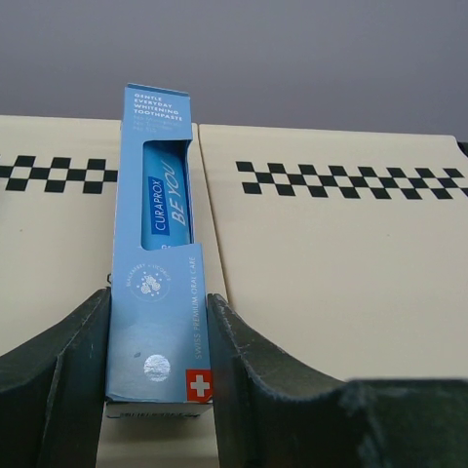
Is the fingertip distance to the toothpaste box at x=159, y=375 shorter than 4.4cm?
A) No
B) Yes
=> B)
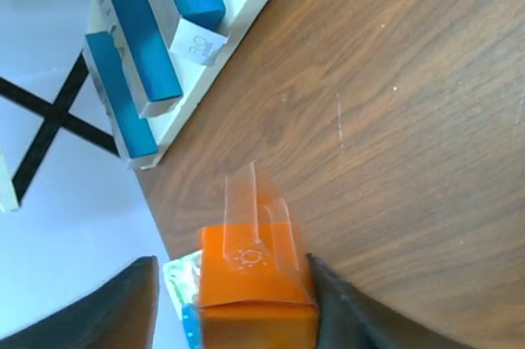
Is the fingertip distance to the orange toothpaste box at x=259, y=310 shorter than 2cm?
A) No
B) Yes
=> A)
